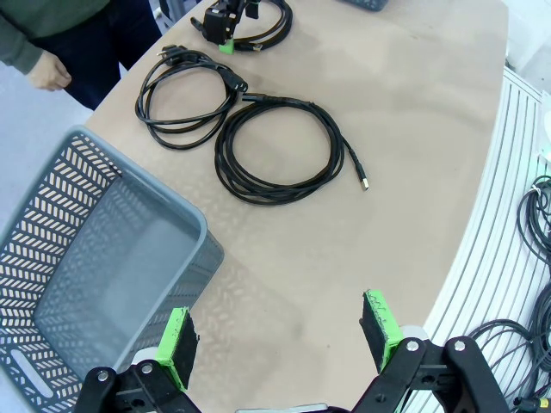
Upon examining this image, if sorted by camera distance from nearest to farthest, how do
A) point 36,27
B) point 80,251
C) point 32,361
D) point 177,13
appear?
point 32,361, point 80,251, point 36,27, point 177,13

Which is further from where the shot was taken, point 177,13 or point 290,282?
point 177,13

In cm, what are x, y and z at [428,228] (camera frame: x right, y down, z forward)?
(20.1, 2.3, 37.6)

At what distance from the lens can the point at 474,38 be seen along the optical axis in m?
0.469

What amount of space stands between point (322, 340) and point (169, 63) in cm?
47.3

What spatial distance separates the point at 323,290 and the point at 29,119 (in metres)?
2.001

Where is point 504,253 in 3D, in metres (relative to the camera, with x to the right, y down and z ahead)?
(0.454, 0.085, 0.496)

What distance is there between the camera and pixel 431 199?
386mm

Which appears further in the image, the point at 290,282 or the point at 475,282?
the point at 475,282

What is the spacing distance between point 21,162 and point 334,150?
1.811 metres

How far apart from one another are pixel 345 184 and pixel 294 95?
0.154m

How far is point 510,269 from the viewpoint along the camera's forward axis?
0.487 meters

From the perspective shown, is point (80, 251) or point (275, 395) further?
point (80, 251)

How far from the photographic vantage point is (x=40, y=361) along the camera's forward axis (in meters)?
0.295

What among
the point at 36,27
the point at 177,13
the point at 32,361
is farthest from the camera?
the point at 177,13

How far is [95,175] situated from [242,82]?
0.785ft

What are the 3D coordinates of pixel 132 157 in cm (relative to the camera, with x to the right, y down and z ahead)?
(-21.2, -8.0, 42.4)

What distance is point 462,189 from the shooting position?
38.7 cm

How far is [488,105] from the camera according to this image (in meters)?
0.425

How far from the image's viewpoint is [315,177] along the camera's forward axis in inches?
15.34

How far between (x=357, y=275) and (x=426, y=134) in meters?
0.231

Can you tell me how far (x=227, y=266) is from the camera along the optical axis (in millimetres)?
375

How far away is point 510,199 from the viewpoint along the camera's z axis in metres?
0.523
